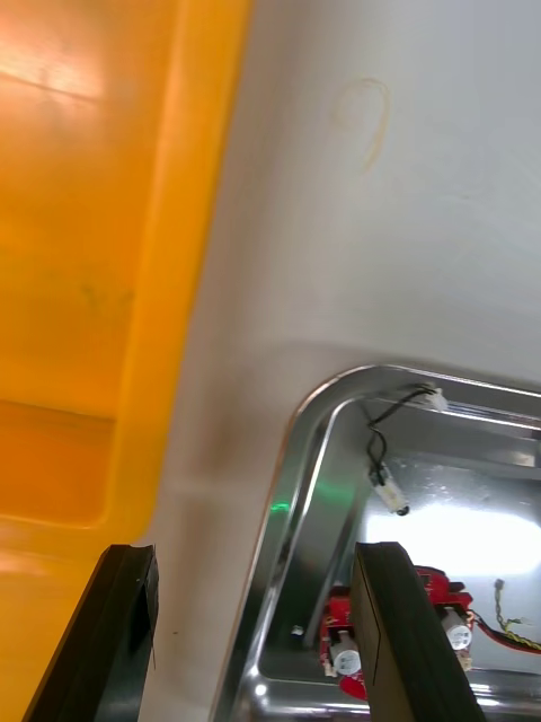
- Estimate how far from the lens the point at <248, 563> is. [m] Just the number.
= 0.248
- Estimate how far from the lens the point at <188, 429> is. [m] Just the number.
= 0.218
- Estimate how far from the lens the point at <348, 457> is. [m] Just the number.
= 0.226
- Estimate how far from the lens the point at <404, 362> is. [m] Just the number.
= 0.212
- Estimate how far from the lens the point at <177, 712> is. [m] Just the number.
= 0.286
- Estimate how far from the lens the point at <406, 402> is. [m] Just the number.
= 0.217
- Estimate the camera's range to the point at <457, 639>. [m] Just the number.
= 0.241
